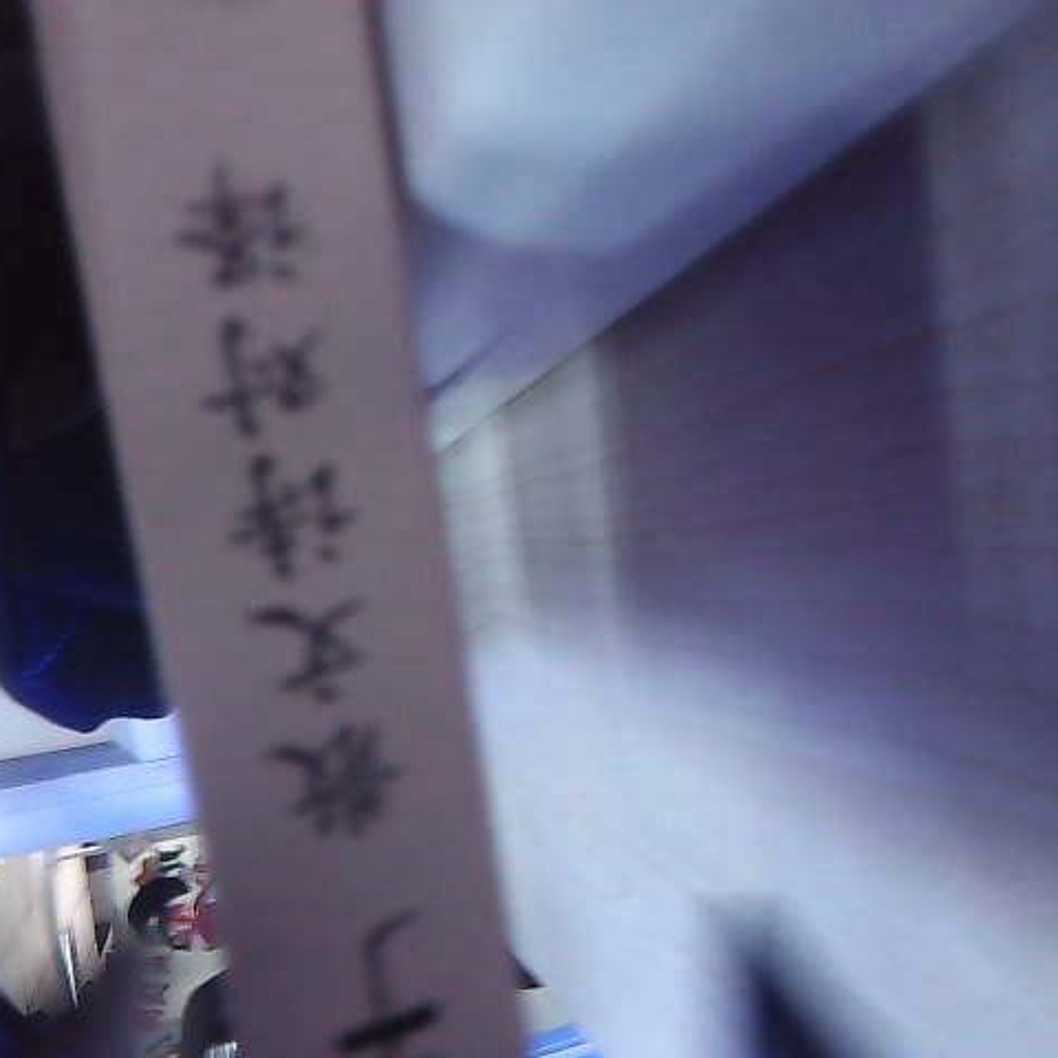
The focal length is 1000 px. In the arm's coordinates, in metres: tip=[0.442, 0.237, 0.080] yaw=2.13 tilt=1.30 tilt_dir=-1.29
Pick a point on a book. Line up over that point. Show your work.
Book: pixel (272, 441)
Spot straight below the gripper: (954, 834)
Gap right in the picture ~ 0.027 m (measured parallel to the ground, though from here the point appears left of the landing spot)
Gap up in the picture ~ 0.052 m
Picture right, in the arm's axes = (cos(yaw), sin(yaw)) = (cos(2.13), sin(2.13)) = (-0.531, 0.848)
Picture up, in the arm's axes = (-sin(yaw), cos(yaw)) = (-0.848, -0.531)
Move = gap right * picture right + gap up * picture up = 0.027 * (-0.531, 0.848) + 0.052 * (-0.848, -0.531) = (-0.058, -0.005) m
Goal = tip + move = (0.442, 0.237) + (-0.058, -0.005) = (0.384, 0.232) m
Length of the move = sqrt((-0.058)**2 + (-0.005)**2) = 0.058 m
Lined up before the move (within 0.02 m)? 0.058 >= 0.02, so no
